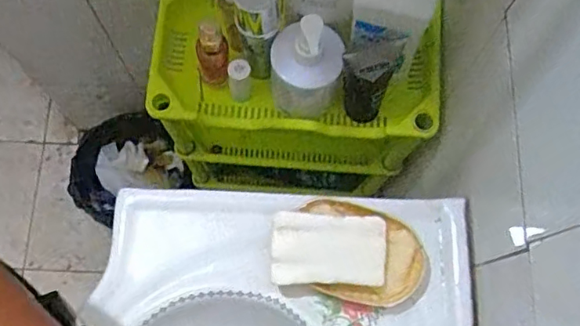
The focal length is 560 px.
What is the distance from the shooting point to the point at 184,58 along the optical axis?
69.9cm

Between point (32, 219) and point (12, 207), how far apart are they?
0.06 m

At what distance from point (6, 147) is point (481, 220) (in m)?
1.19

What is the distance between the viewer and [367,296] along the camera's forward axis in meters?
0.52

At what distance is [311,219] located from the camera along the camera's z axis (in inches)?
19.69

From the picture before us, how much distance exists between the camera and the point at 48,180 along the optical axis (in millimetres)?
1343

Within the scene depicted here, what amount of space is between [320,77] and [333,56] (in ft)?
0.09

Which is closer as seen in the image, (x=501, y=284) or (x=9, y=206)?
(x=501, y=284)

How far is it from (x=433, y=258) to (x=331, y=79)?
0.704ft

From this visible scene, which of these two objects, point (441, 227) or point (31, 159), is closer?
point (441, 227)

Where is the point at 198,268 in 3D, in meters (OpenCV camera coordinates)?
(-0.088, 0.101, 0.537)

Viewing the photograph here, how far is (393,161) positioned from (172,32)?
0.36 meters

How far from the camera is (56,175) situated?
134.6 centimetres

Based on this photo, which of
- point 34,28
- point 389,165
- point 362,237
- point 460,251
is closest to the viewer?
point 362,237

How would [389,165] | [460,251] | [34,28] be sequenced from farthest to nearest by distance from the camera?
1. [34,28]
2. [389,165]
3. [460,251]

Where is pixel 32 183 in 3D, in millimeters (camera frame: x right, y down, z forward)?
(-619, 50, 1344)

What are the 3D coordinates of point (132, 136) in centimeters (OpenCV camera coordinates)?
(-34.1, -5.7, 120.8)

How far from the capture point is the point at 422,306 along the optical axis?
20.90 inches

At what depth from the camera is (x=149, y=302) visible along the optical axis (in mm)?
527

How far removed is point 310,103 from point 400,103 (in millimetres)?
121

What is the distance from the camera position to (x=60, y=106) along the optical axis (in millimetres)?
1328

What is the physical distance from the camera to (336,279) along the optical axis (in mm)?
500

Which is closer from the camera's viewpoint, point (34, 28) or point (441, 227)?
point (441, 227)
